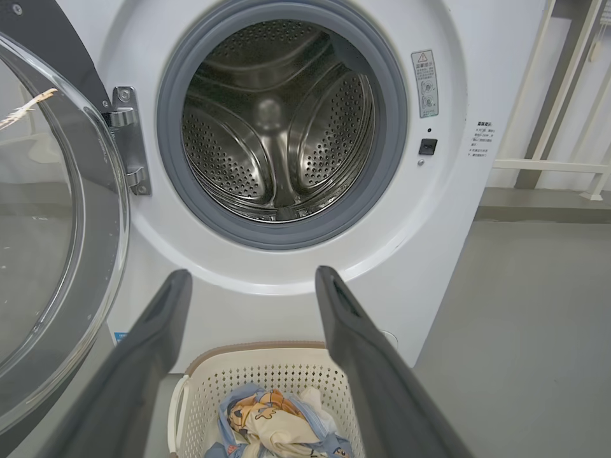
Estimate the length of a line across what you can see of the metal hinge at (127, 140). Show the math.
Real size: about 13.5 cm
Edge pixels: (118, 86), (137, 195)
Size in the image = sqrt((137 - 118)^2 + (195 - 86)^2) = 111 px
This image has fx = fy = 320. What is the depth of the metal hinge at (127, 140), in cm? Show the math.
Depth = focal length * real size / size in the image = 320 * 13.5 / 111 = 38.9 cm
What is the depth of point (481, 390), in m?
0.584
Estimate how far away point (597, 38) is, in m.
1.021
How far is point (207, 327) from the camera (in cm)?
52.5
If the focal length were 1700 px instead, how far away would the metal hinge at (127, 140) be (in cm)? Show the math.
Depth = focal length * real size / size in the image = 1700 * 13.5 / 111 = 206.8 cm
